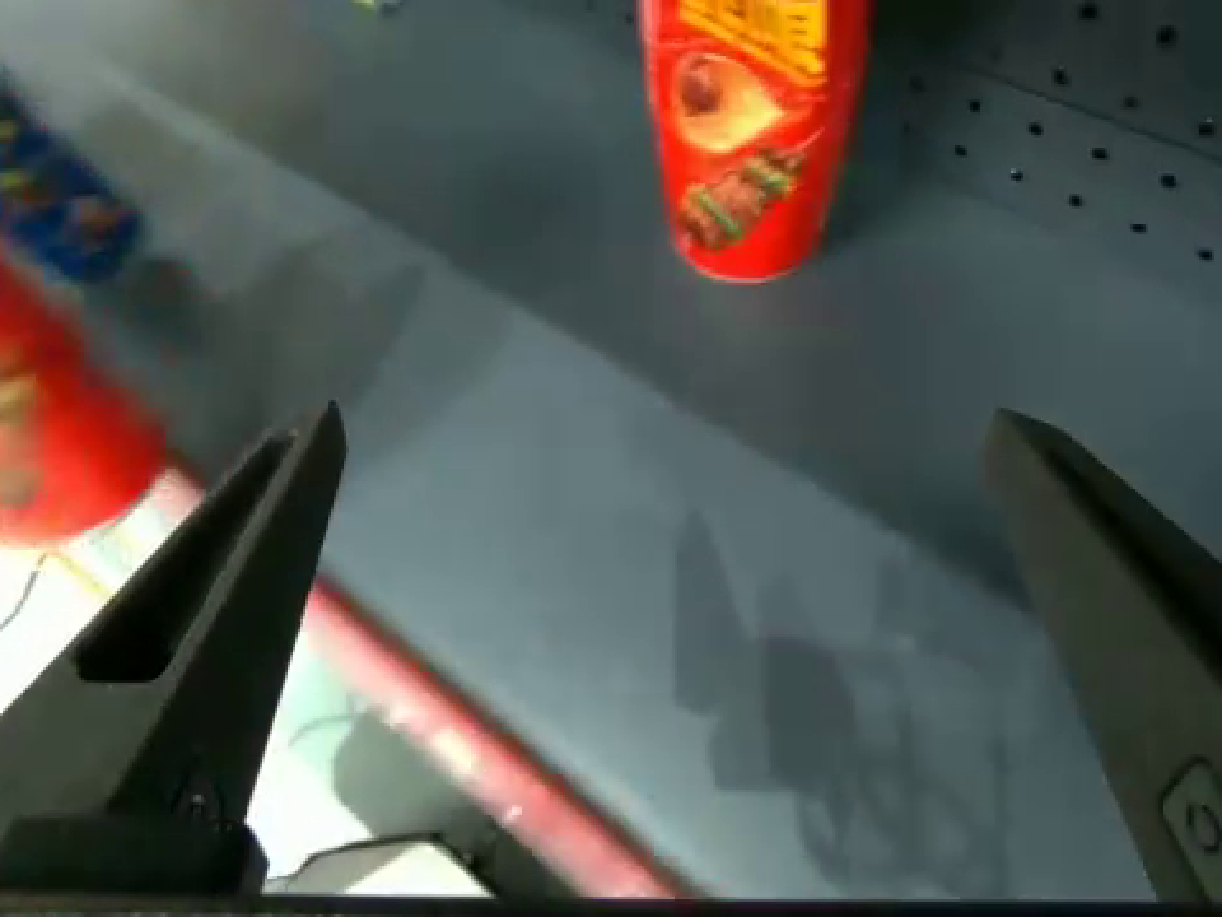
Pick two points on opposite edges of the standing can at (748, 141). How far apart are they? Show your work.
Physical size: about 6.7 cm
Opposite edges: (658, 141), (849, 141)
Size in pixels = 849 - 658 = 191 px
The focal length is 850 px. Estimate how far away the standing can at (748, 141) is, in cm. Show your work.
Depth = focal length * physical size / size in pixels = 850 * 6.7 / 191 = 29.8 cm
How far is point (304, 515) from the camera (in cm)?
10.6
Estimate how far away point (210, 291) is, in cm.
39.7
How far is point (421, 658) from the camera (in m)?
0.312
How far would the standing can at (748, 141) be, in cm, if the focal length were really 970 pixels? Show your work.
Depth = focal length * physical size / size in pixels = 970 * 6.7 / 191 = 34.0 cm
